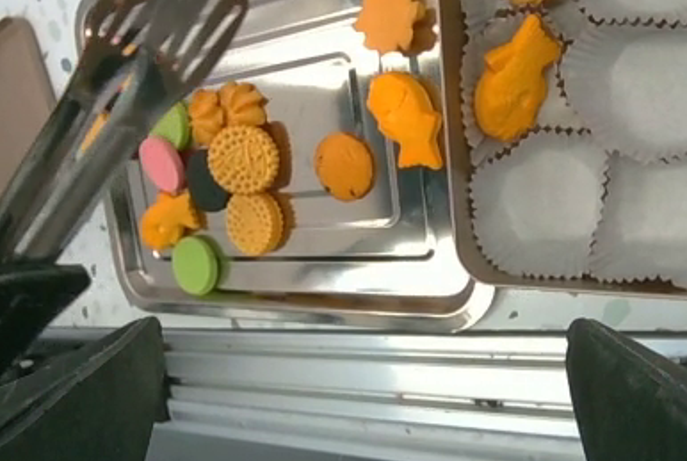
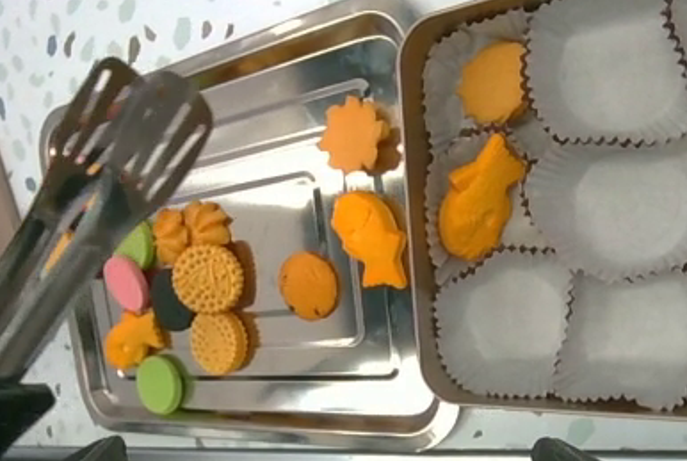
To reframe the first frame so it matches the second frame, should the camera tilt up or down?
up

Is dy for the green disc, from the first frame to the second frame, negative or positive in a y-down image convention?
positive

